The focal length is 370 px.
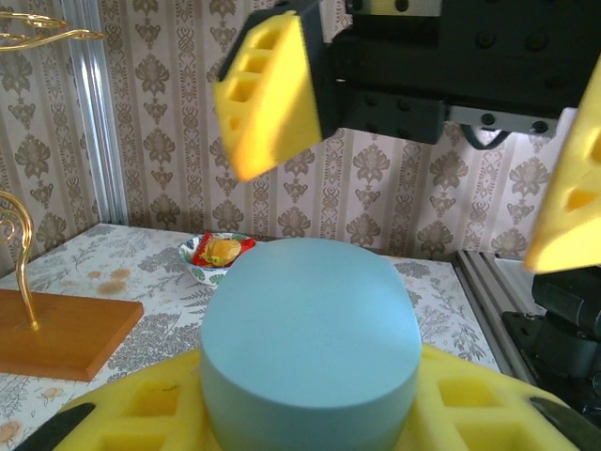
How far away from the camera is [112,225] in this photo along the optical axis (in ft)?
2.461

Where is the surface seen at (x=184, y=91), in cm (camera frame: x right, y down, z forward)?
(-22.6, -25.5, 69.0)

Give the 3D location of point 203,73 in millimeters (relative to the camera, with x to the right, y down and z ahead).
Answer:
(-186, -281, 673)

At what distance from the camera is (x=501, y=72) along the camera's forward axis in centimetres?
13.3

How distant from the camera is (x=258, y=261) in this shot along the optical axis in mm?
84

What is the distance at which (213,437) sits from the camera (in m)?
0.063

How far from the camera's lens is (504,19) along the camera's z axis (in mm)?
120

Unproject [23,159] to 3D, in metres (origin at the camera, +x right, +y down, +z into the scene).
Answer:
(-0.454, -0.108, 0.585)

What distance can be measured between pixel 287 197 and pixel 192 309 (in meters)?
0.313

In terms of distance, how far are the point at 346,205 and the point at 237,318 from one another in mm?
668

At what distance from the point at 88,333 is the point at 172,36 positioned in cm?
52.3

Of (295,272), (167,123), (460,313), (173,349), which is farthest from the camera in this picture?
(167,123)

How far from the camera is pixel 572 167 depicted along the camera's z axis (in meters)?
0.084

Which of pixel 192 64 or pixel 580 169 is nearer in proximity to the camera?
pixel 580 169

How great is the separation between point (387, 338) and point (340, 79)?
0.146m

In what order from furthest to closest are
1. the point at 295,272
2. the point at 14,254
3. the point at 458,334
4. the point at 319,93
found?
the point at 14,254 > the point at 458,334 > the point at 319,93 > the point at 295,272

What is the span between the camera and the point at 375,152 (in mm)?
676

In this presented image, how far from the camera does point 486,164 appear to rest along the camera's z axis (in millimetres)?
654

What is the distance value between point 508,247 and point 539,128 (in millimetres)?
644

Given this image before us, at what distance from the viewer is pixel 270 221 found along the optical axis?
76.0cm

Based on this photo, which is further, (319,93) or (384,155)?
(384,155)

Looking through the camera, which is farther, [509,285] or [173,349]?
[509,285]

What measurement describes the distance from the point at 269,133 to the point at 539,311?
1.838ft
